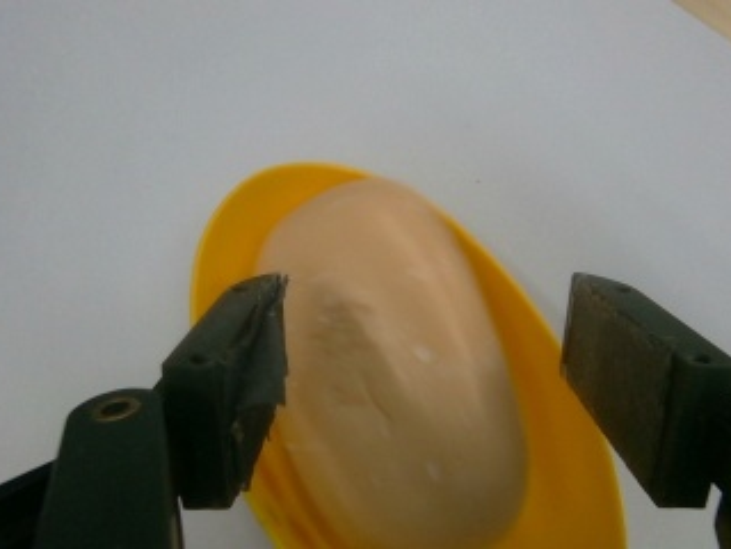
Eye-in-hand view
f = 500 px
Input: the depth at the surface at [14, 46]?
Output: 8.9 inches.
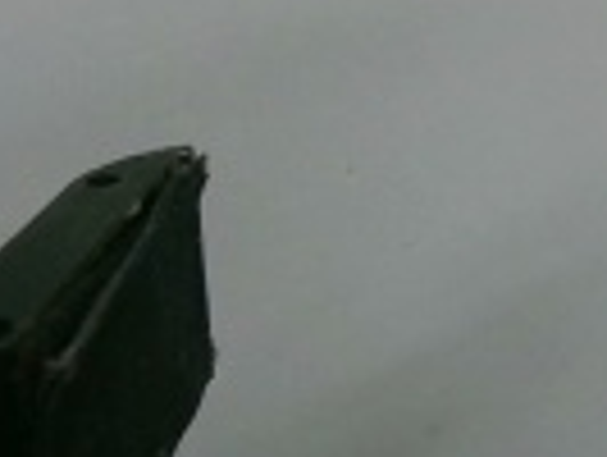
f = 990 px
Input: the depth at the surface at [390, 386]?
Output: 6.1 inches.
